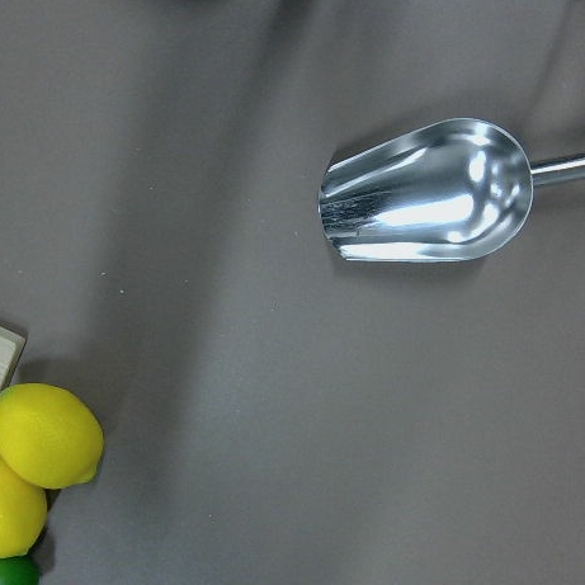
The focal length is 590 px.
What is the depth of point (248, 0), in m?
0.43
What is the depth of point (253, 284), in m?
0.46
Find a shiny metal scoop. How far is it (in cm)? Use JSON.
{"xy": [440, 192], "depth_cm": 42.1}
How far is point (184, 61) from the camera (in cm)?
43.4
